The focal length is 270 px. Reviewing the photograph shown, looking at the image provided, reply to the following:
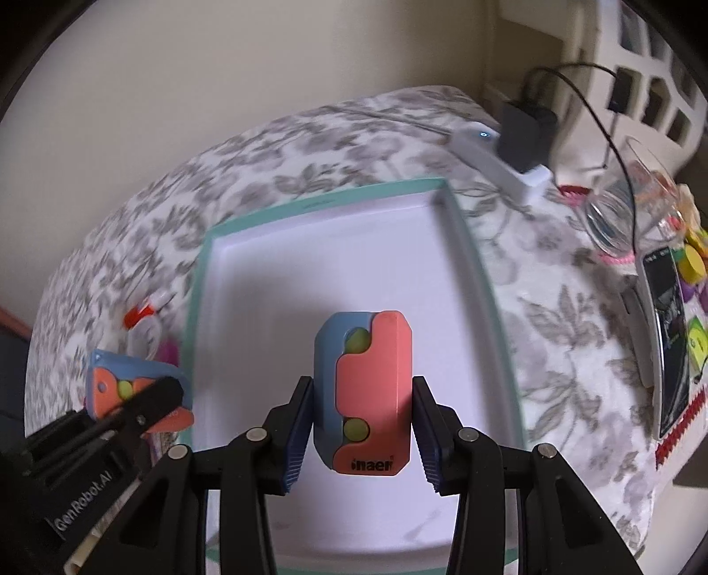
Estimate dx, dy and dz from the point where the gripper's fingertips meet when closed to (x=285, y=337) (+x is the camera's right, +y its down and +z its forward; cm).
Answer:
(-5.8, -1.7, 7.3)

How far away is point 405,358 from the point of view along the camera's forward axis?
10.7cm

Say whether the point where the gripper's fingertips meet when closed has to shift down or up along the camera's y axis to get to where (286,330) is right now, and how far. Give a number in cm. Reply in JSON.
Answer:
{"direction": "up", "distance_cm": 2.2}

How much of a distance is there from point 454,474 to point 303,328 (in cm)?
15.8

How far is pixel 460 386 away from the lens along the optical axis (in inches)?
6.59

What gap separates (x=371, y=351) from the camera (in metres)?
0.107

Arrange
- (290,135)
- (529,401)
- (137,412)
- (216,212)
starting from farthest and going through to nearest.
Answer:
1. (290,135)
2. (216,212)
3. (529,401)
4. (137,412)

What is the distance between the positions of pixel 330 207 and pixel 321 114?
0.802ft

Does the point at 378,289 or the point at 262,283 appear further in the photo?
the point at 262,283

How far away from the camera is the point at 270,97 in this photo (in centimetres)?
33.0

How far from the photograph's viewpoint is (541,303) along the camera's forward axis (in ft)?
0.589

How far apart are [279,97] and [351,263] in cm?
36.0

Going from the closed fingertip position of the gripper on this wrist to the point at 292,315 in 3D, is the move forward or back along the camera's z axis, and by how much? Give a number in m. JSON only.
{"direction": "forward", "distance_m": 0.079}

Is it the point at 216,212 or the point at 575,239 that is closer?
the point at 575,239

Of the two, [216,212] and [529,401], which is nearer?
[529,401]

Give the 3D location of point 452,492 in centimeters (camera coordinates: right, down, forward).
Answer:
(2.8, 5.3, 6.4)

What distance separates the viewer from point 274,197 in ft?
0.894

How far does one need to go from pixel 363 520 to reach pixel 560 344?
19.0cm

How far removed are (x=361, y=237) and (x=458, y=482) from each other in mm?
200

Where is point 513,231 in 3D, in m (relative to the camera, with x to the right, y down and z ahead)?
(0.138, -0.071, 0.208)

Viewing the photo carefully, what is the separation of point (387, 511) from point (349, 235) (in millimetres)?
216

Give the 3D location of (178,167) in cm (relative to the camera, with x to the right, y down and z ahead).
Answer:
(-33.5, -26.8, 37.2)

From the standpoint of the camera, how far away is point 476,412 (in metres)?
0.159

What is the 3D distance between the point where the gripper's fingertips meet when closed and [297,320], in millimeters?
96

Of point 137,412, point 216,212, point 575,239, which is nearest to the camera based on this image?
point 137,412

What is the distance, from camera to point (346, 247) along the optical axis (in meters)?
0.225

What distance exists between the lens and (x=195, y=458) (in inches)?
2.57
